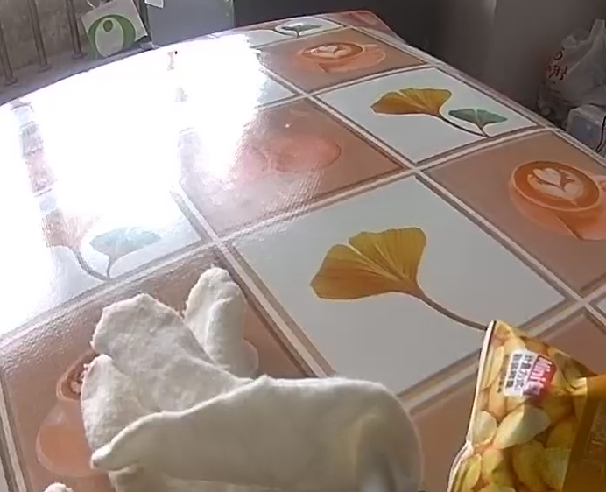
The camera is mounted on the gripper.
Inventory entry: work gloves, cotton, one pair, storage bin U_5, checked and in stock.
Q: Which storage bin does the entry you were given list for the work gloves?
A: The work gloves are listed in storage bin U_5.
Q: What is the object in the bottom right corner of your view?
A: a snack bag
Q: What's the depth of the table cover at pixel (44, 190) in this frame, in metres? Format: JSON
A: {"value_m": 0.260}
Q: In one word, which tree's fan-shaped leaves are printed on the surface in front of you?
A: Ginkgo
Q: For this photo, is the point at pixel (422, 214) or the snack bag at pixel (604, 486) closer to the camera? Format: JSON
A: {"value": "snack bag"}
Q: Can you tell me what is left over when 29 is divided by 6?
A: 5
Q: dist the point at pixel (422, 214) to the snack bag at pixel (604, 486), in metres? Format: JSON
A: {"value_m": 0.142}
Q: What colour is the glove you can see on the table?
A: white
